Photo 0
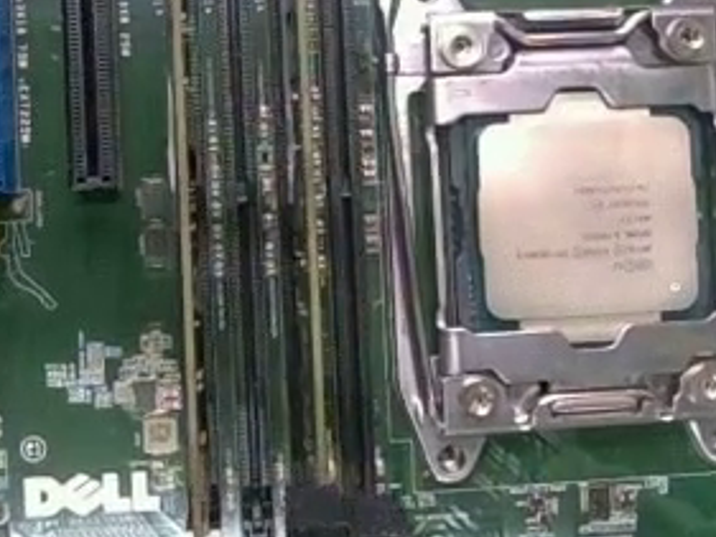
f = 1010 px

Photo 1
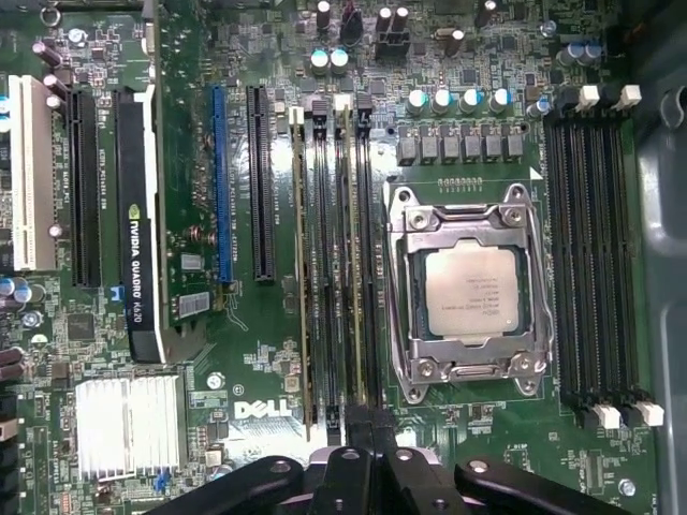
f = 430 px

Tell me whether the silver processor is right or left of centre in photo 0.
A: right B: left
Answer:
A
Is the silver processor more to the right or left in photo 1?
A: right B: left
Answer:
A
